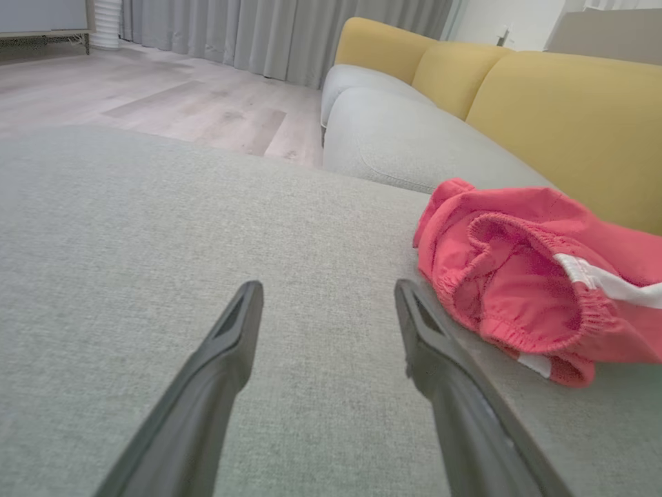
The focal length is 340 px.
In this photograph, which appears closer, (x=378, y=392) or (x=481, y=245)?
(x=378, y=392)

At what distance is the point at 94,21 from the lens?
231.3 cm

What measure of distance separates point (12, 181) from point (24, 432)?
225mm

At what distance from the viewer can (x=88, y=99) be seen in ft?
5.143

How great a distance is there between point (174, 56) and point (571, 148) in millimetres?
3274

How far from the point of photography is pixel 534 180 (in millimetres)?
789

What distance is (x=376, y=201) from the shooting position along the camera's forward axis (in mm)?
375

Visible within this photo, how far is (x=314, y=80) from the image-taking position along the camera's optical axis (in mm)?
3430

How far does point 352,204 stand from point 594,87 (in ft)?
3.129

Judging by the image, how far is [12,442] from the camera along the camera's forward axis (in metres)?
0.120

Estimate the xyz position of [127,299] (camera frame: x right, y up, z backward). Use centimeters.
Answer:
(-11.3, -2.8, -18.4)

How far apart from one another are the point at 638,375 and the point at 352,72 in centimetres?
216.0

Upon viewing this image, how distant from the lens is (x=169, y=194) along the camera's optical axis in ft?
0.931

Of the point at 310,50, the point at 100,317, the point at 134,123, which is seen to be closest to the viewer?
the point at 100,317

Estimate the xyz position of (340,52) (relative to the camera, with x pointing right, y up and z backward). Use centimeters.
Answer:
(7.1, 150.5, -263.9)

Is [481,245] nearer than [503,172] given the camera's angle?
Yes

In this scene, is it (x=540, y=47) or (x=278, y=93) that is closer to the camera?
(x=540, y=47)

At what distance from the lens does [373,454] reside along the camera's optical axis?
0.150 m

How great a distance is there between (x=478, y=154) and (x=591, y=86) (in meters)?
0.421

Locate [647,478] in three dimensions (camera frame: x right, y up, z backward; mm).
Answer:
(174, -126, -171)

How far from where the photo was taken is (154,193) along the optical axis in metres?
0.280

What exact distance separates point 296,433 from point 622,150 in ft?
3.148

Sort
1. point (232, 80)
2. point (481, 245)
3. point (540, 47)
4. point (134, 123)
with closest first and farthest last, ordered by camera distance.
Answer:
point (481, 245) < point (134, 123) < point (540, 47) < point (232, 80)
